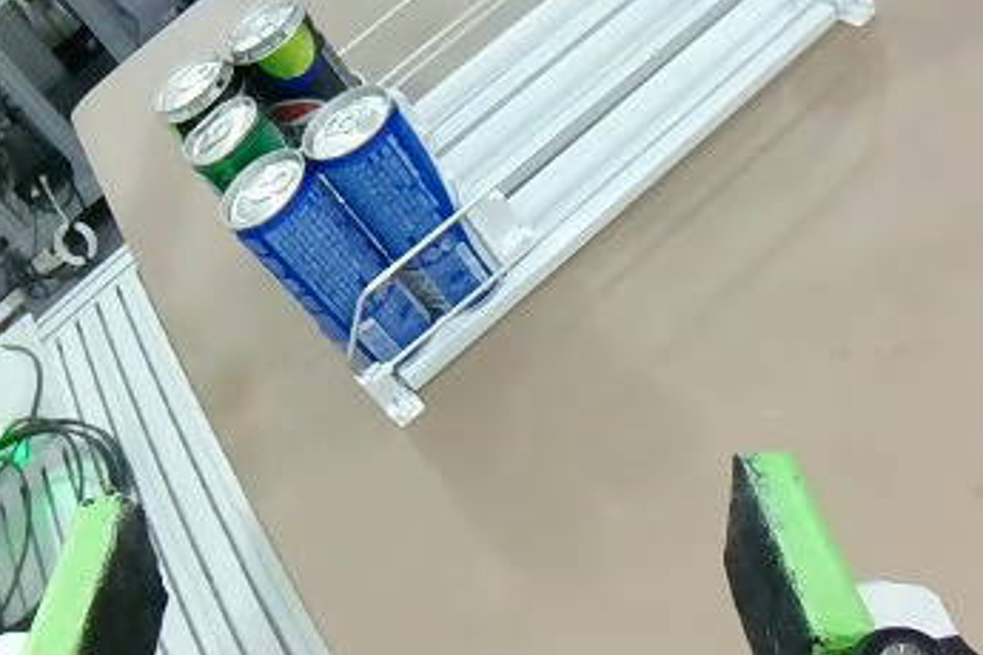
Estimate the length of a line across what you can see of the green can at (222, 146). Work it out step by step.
Physical size ≈ 4.9 cm
Endpoints: (192, 167), (265, 117)
Apparent size = √((265 - 192)² + (167 - 117)²) = 88 px
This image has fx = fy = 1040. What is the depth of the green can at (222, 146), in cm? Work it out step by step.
Depth = focal length × physical size / apparent size = 1040 × 4.9 / 88 = 57.9 cm
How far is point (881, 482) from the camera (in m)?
0.41
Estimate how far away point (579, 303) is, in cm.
55.7
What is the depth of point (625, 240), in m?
0.57
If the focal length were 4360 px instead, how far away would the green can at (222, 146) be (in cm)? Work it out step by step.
Depth = focal length × physical size / apparent size = 4360 × 4.9 / 88 = 242.8 cm
